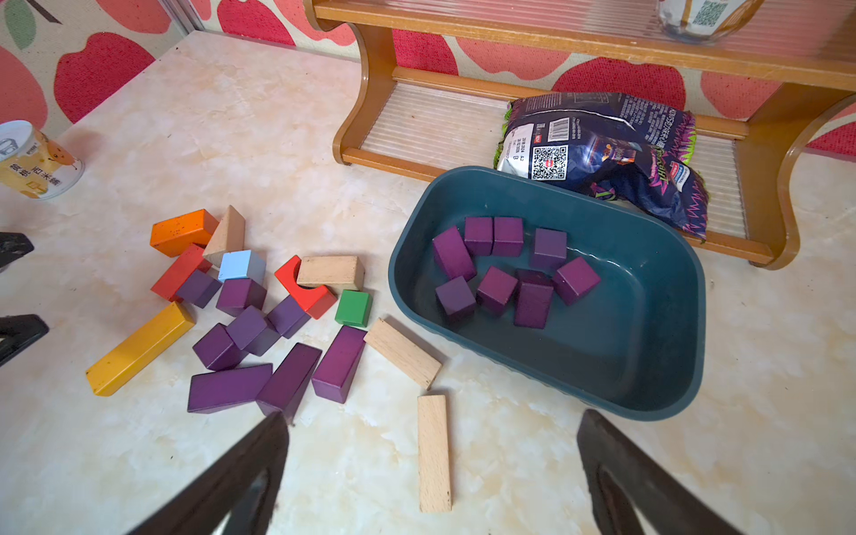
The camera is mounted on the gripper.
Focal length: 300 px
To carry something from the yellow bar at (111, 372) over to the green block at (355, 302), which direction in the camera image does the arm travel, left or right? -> right
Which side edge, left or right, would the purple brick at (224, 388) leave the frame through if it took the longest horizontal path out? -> right
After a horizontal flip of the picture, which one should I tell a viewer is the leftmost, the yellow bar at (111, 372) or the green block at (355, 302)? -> the green block
